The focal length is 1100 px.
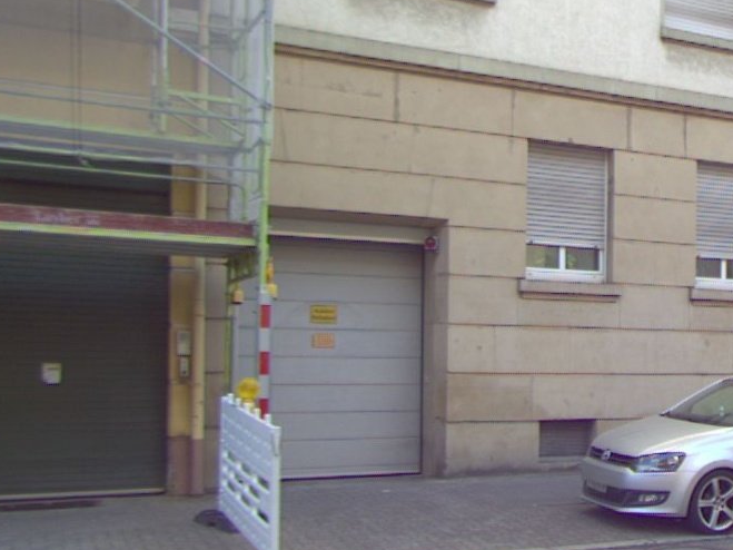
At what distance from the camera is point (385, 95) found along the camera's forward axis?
502 inches

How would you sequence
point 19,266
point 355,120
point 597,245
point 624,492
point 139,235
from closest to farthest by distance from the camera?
point 624,492, point 139,235, point 19,266, point 355,120, point 597,245

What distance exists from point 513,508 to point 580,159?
16.9 ft

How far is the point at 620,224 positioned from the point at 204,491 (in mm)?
5839

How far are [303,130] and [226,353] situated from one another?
2.46 meters

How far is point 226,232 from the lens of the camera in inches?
411

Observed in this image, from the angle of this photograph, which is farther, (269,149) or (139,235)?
(269,149)

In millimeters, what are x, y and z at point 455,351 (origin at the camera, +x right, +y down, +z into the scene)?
(1036, 849, 12874)

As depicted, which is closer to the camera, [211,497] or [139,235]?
[211,497]

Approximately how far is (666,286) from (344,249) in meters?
4.10

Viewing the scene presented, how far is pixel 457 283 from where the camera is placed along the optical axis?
12.9 meters

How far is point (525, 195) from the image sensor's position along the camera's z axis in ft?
44.0

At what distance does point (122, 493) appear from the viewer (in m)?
11.5

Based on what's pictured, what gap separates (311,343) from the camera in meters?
13.1

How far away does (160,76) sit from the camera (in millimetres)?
11419

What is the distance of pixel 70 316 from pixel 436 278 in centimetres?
381

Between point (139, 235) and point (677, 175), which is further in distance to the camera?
point (677, 175)

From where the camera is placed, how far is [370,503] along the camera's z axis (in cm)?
1050

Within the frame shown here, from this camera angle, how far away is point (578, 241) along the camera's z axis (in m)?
13.8

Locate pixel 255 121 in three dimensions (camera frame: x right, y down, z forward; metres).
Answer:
(-0.92, -1.30, 10.37)

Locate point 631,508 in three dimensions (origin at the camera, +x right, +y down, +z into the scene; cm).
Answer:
(251, 216, 1022)

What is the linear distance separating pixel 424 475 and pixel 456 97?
13.7 ft

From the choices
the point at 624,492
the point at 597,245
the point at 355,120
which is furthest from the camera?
the point at 597,245
